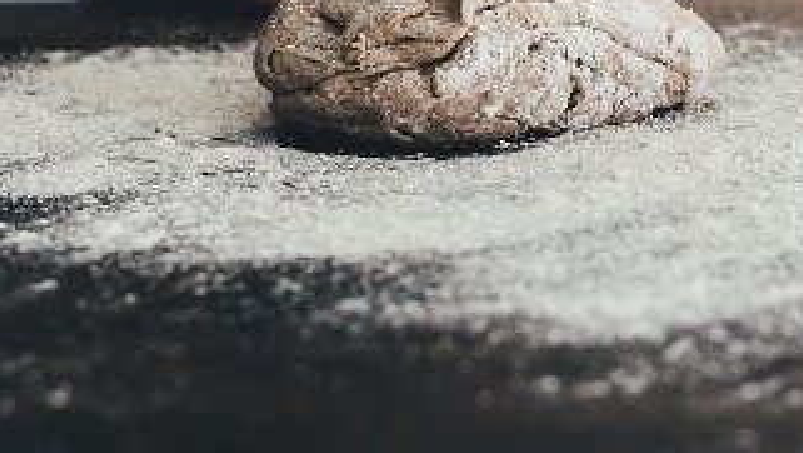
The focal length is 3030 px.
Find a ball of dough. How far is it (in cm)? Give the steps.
Location: (481, 33)
Edge pixels: (256, 48), (706, 23)
Size in pixels = sqrt((706 - 256)**2 + (48 - 23)**2) = 451 px
True size ~ 24.0 cm
Distance from the camera = focal length * true size / size in pixels = 3030 * 24.0 / 451 = 161.2 cm
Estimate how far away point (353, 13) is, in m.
1.61
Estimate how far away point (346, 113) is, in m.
1.58
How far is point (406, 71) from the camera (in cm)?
158.0
